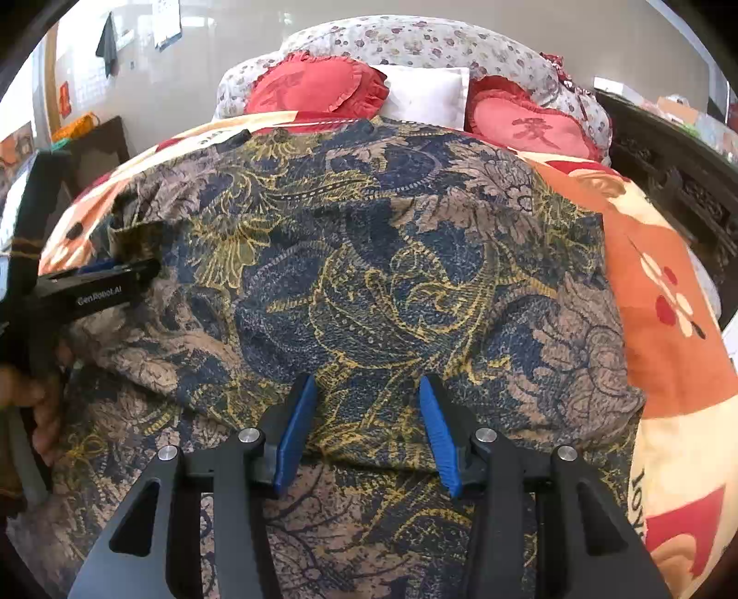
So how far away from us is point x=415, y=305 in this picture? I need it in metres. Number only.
0.123
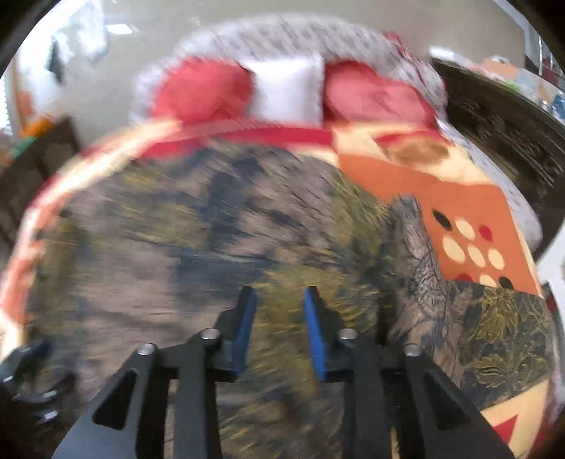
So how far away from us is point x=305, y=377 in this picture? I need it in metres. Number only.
0.120
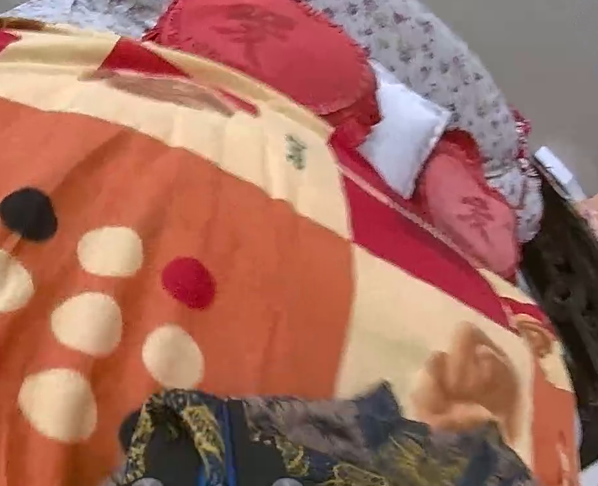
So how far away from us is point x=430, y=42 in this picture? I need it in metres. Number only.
0.815
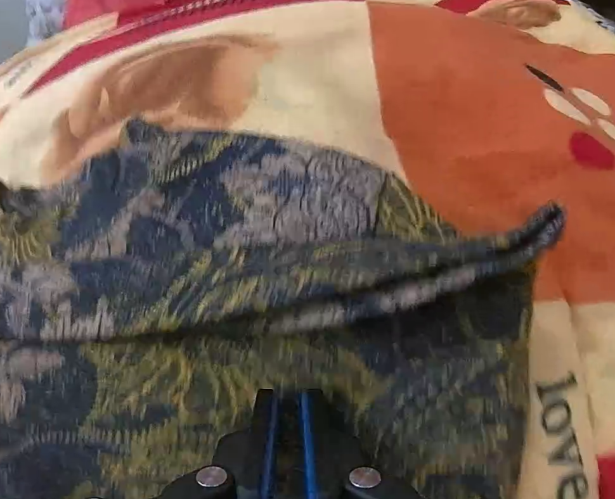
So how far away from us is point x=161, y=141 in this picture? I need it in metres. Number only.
0.179
